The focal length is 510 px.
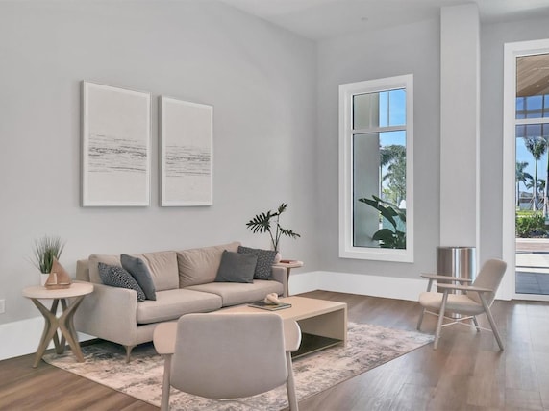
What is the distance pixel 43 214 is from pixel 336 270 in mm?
4274

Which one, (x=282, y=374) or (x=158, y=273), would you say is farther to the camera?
(x=158, y=273)

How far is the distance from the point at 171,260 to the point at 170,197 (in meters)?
0.71

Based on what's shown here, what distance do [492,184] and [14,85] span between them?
5593 millimetres

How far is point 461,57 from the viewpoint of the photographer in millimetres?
6267

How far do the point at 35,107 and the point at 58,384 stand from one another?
7.43 ft

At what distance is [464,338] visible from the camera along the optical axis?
15.5 feet

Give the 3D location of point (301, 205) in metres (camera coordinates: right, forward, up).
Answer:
(0.38, 7.36, -0.01)

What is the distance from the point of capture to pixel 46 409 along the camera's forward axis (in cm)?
313

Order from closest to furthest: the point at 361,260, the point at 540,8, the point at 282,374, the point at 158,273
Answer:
the point at 282,374 → the point at 158,273 → the point at 540,8 → the point at 361,260

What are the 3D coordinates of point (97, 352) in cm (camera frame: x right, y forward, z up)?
(-148, 430, -123)

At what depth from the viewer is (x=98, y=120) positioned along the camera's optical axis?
15.5ft

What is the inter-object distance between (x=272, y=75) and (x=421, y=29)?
2.03 metres

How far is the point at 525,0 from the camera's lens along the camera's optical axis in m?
5.90

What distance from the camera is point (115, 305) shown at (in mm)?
4086

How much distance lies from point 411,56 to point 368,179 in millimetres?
1749

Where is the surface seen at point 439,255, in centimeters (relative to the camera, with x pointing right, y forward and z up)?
(189, 587, -58)

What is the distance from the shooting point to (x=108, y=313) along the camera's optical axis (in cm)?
414

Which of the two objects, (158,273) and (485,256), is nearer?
(158,273)

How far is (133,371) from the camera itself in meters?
3.83

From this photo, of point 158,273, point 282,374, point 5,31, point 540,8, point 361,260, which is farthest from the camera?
point 361,260

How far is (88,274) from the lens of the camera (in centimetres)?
455
